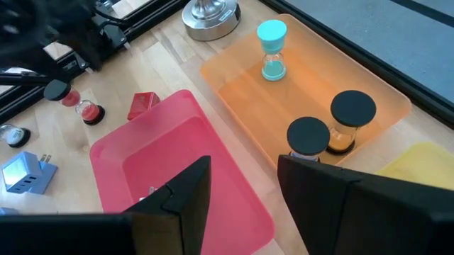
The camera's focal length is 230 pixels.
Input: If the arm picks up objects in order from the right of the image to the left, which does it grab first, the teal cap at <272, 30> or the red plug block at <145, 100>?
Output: the teal cap
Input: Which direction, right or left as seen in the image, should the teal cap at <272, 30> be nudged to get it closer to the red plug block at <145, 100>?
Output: left
